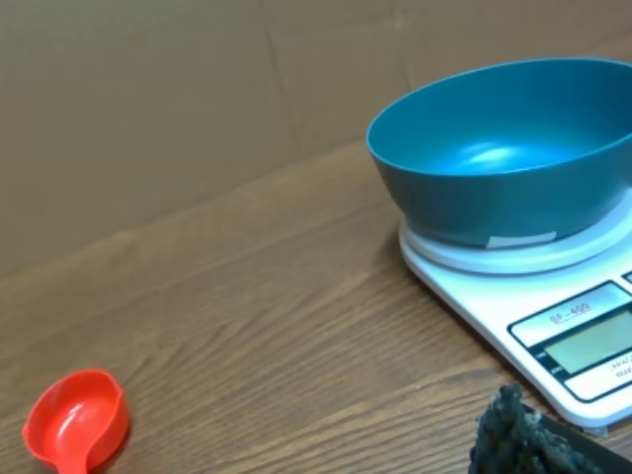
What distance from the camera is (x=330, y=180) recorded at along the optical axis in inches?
22.02

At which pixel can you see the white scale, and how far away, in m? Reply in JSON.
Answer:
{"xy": [623, 325], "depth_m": 0.291}

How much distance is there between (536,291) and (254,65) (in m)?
0.38

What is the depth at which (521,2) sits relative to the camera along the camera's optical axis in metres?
0.64

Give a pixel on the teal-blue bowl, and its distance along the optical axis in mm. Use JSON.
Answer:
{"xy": [520, 143], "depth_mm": 415}

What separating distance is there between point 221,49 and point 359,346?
0.36 metres

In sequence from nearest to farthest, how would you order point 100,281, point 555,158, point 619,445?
1. point 619,445
2. point 555,158
3. point 100,281

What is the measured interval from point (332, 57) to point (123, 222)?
0.999ft

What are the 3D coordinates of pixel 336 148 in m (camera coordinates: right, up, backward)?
(0.022, 0.104, -0.626)

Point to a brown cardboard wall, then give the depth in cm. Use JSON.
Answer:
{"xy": [44, 92], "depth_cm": 50.5}

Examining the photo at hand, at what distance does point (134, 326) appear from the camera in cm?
42.2

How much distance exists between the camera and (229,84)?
56.6 centimetres

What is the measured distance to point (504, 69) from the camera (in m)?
0.41

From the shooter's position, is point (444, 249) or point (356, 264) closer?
point (444, 249)

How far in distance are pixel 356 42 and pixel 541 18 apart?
0.23 metres

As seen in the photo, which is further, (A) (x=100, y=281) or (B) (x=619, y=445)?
(A) (x=100, y=281)

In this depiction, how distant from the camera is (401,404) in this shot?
300mm

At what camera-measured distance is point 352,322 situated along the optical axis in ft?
1.20

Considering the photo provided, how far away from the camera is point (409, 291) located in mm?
381

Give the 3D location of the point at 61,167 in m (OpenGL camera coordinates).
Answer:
(-0.279, 0.076, -0.541)
